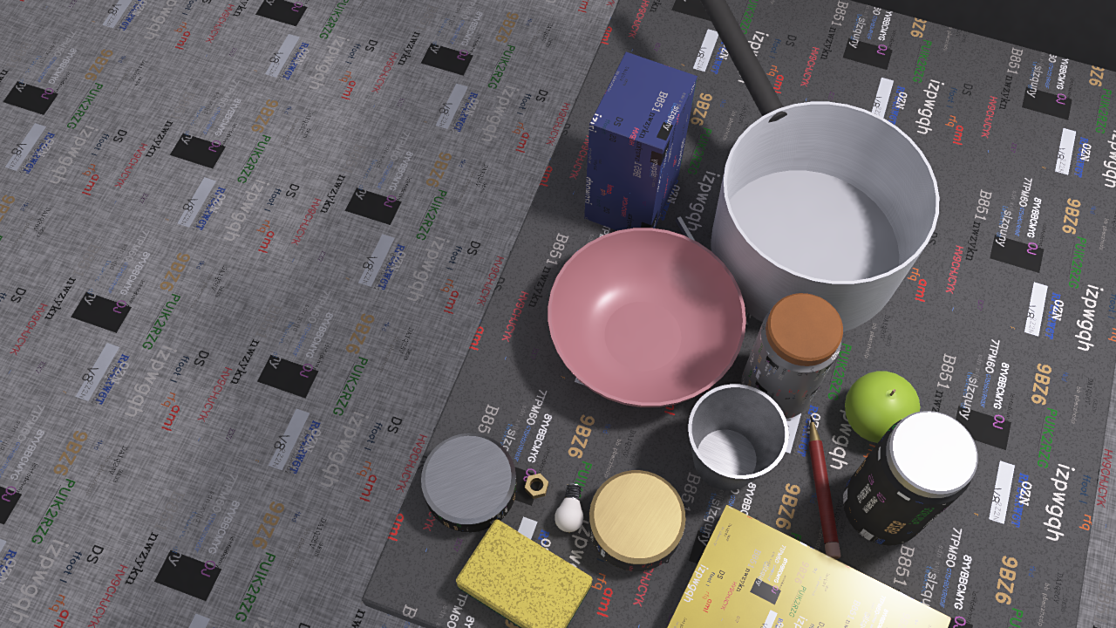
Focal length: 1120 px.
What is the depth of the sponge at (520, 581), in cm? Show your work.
True span ≈ 10.2 cm
Opposite edges: (474, 552), (574, 614)
Apparent span = √((574 − 474)² + (614 − 552)²) = 118 px
Distance from the camera = focal length × true span / apparent span = 1120 × 10.2 / 118 = 96.8 cm
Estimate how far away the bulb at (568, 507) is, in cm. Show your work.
True span ≈ 4.4 cm
Opposite edges: (568, 483), (568, 531)
Apparent span = 531 − 483 = 48 px
Distance from the camera = focal length × true span / apparent span = 1120 × 4.4 / 48 = 102.7 cm
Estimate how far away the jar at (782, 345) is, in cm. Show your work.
True span ≈ 6.6 cm
Opposite edges: (759, 332), (827, 371)
Apparent span = √((827 − 759)² + (371 − 332)²) = 78 px
Distance from the camera = focal length × true span / apparent span = 1120 × 6.6 / 78 = 94.8 cm
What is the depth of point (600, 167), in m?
1.06
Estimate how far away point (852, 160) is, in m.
1.15
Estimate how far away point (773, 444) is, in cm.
100.1
